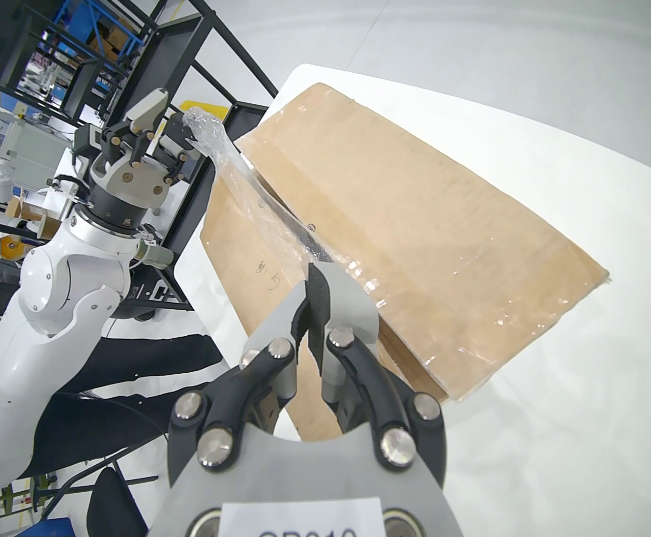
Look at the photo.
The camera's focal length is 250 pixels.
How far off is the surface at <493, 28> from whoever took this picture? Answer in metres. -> 0.910 metres
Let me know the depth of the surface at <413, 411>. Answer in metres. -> 0.070 metres
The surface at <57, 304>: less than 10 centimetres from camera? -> no
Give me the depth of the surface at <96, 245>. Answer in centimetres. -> 27.3 centimetres
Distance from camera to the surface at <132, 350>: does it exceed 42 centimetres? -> yes
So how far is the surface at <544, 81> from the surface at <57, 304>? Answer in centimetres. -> 147.0 centimetres
